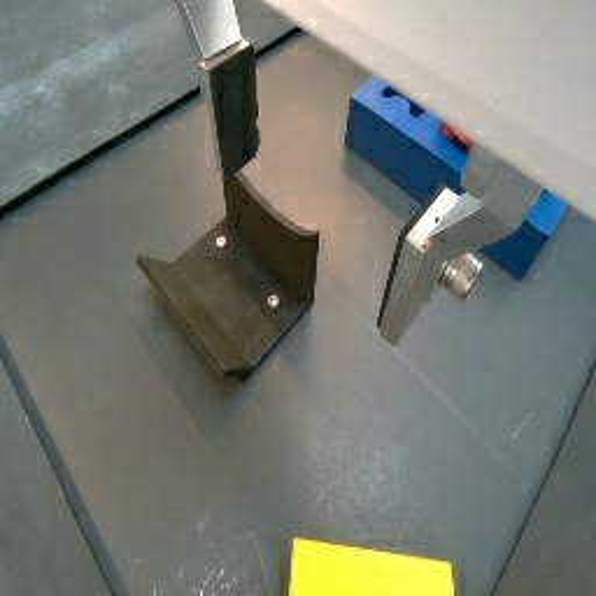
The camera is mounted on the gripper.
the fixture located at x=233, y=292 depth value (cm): 33.9
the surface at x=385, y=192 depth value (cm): 41.4
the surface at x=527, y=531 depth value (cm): 25.1
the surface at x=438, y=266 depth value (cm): 11.1
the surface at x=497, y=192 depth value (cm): 8.6
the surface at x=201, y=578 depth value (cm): 24.4
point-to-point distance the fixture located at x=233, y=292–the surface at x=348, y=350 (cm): 11.2
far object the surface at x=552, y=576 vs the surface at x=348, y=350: surface at x=348, y=350
